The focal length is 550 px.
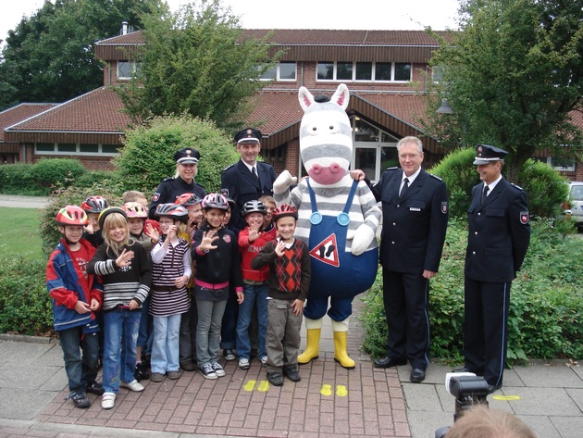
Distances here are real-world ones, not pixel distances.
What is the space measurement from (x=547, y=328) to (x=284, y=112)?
69.7ft

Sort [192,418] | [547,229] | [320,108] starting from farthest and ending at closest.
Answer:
[547,229] > [320,108] > [192,418]

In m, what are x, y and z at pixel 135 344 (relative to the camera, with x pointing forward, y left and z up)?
(4.83, 1.37, -1.10)

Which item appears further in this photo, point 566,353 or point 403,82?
point 403,82

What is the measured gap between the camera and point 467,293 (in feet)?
16.8

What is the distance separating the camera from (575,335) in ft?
18.7

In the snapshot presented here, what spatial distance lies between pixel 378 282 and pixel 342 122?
250 cm

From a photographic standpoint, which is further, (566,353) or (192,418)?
(566,353)

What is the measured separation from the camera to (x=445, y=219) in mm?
5070

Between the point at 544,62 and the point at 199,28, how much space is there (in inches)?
393

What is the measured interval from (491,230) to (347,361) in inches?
73.6

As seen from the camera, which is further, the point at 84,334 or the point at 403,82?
the point at 403,82

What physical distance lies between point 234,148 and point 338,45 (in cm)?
1794

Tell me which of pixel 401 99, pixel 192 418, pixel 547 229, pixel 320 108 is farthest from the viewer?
pixel 401 99

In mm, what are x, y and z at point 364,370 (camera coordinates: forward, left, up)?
(5363, -711, -1485)

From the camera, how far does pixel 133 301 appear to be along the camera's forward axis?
4586mm

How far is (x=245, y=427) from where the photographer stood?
13.9ft

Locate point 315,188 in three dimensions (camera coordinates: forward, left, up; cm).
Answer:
(530, -23, 30)

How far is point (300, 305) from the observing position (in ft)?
16.7

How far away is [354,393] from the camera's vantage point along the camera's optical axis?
4.85 metres

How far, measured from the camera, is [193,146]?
9.09 m

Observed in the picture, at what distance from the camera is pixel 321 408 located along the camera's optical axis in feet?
14.9

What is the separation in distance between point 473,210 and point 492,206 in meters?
0.23
